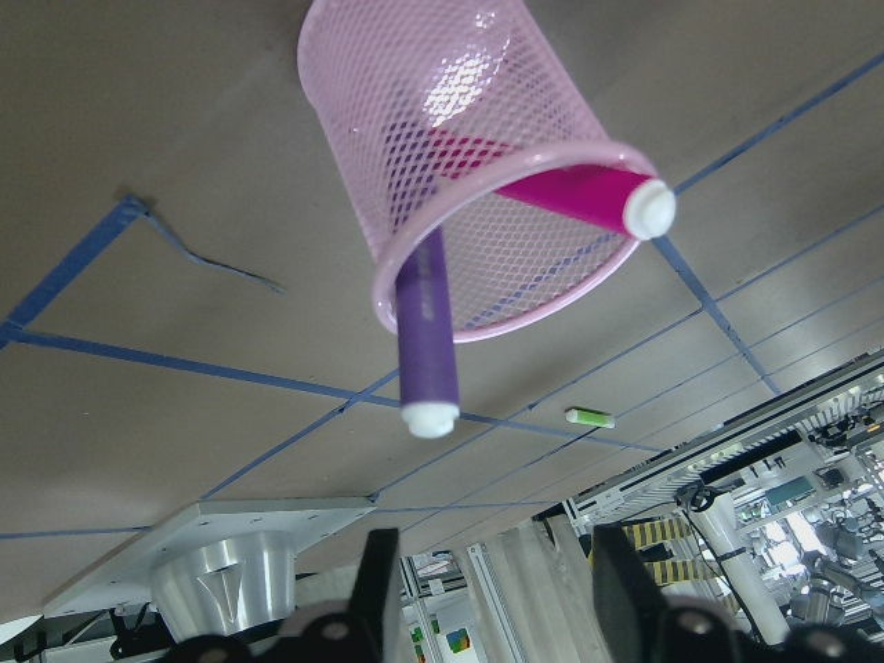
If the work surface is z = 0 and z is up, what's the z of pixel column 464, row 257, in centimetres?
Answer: ~7.1 centimetres
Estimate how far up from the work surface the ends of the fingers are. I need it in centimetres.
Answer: ~17.2 centimetres
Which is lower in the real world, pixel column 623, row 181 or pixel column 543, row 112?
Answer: pixel column 543, row 112
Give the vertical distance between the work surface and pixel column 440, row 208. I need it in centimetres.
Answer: ~9.6 centimetres
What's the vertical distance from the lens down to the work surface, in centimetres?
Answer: ~18.6 centimetres
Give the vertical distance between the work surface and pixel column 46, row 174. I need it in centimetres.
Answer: ~0.0 centimetres
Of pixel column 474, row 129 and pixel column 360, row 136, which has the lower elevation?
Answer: pixel column 360, row 136
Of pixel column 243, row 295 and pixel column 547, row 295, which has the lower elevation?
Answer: pixel column 243, row 295
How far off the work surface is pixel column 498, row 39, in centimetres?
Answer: ~4.8 centimetres
